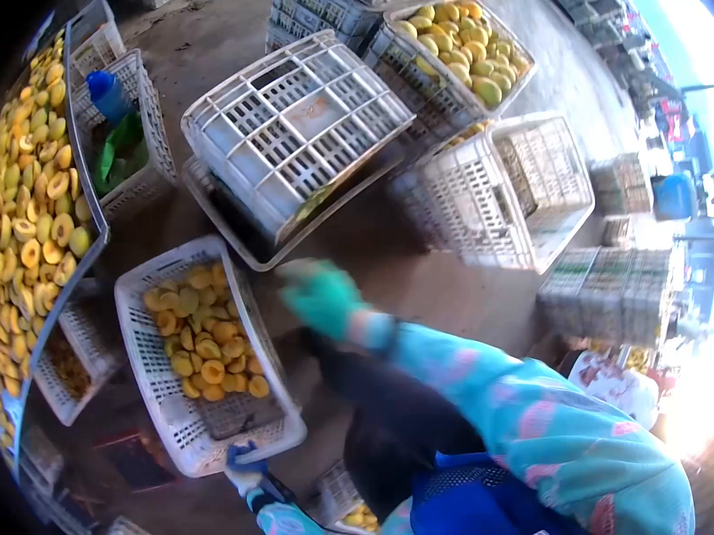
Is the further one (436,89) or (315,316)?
(436,89)

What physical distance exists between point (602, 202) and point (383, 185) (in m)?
2.251

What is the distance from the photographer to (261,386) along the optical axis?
2.428ft

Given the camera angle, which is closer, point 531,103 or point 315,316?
point 315,316

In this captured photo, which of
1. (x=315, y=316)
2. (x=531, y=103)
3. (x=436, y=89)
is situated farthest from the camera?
(x=531, y=103)

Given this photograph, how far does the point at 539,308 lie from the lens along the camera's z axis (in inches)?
52.63

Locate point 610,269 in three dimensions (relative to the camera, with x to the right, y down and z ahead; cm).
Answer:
(138.8, -0.2, 102.5)

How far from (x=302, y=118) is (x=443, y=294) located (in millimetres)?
940

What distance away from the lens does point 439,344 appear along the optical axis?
0.303m

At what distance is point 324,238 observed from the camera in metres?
1.153

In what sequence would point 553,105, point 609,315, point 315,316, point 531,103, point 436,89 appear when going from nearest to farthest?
point 315,316 < point 436,89 < point 609,315 < point 531,103 < point 553,105

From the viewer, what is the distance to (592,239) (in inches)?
66.34

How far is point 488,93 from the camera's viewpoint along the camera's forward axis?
19.67 inches

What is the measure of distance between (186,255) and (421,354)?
0.614 metres

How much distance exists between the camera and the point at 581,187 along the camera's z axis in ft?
2.266

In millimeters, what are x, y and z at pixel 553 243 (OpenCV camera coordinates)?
(532, -69, 605)

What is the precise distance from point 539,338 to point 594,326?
0.448 meters

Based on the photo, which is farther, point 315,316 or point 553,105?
point 553,105

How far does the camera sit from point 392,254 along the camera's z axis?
3.579 feet

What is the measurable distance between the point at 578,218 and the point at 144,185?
1.348 m

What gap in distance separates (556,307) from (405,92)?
1422 millimetres

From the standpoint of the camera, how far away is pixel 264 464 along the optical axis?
47.8 centimetres

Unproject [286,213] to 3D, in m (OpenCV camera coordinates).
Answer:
(-0.106, -0.081, 0.395)
